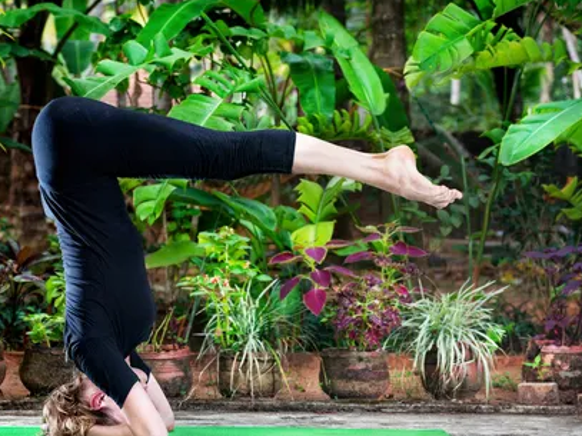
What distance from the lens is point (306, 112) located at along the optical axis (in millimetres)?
6762

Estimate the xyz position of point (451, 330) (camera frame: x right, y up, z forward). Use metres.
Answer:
(0.78, -0.55, 5.75)

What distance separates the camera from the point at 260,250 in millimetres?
6552

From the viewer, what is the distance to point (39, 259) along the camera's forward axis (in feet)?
20.6

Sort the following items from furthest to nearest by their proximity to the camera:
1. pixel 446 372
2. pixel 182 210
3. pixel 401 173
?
pixel 182 210 → pixel 446 372 → pixel 401 173

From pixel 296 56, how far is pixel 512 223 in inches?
81.4

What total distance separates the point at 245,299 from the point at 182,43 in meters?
1.90

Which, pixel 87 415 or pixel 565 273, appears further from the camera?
pixel 565 273

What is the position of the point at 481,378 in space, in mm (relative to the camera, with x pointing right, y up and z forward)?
(943, -794, 5850)

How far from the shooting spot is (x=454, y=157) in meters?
9.57

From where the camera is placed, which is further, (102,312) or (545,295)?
(545,295)

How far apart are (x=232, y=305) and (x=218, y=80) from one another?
4.23 feet

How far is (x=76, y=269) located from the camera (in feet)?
14.4

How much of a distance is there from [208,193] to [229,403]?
124cm

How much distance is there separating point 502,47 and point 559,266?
118 centimetres

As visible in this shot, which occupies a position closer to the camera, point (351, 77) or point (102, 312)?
point (102, 312)

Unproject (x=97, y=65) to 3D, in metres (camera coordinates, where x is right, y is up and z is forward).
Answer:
(-1.03, 0.81, 6.30)

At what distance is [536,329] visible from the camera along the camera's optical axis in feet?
23.9

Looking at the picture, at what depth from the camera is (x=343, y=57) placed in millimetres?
6649

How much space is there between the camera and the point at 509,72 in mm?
10431

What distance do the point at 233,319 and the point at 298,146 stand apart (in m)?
2.10

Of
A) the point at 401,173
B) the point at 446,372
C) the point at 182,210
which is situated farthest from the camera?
the point at 182,210

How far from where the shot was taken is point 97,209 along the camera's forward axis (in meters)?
4.29
